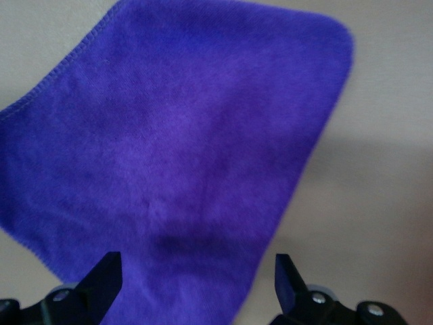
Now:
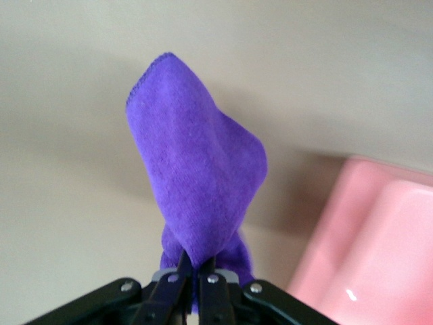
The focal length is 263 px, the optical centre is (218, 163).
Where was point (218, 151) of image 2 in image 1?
moved
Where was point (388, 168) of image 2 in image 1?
out of view
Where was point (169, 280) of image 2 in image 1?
on the gripper
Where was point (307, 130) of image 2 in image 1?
out of view
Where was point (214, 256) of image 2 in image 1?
on the gripper
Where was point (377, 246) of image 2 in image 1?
out of view
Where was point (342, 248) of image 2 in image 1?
out of view
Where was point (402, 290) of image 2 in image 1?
out of view
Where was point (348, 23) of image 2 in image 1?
out of view
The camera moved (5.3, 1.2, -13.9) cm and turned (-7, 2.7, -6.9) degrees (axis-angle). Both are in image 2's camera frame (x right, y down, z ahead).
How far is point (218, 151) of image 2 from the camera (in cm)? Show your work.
Match in image 1: it moved, so can't triangulate
Estimated depth ~ 17.1 cm
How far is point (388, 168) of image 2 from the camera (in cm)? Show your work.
Match in image 1: out of view, so can't triangulate
Estimated depth ~ 32.2 cm
